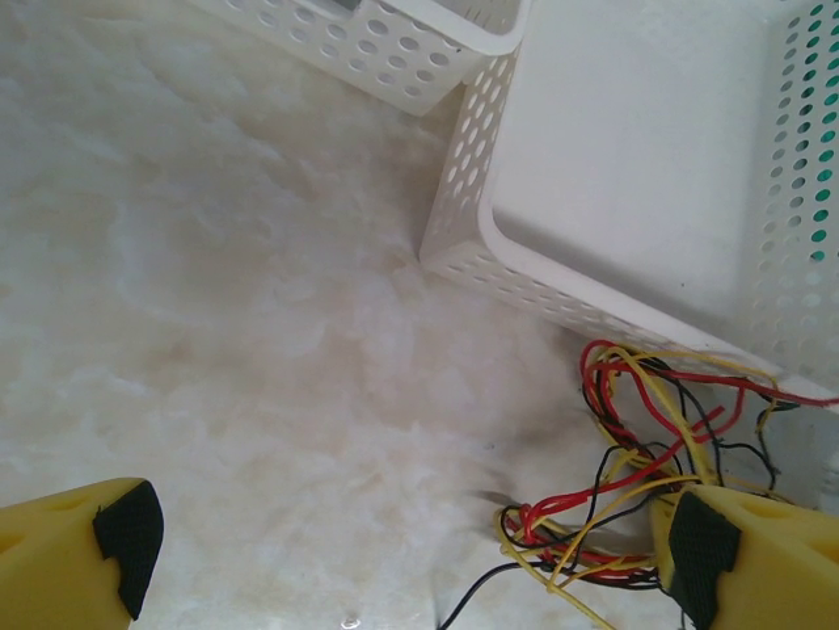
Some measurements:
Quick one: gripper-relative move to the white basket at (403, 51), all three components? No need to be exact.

Roughly 1 cm left, 8 cm up and 18 cm forward.

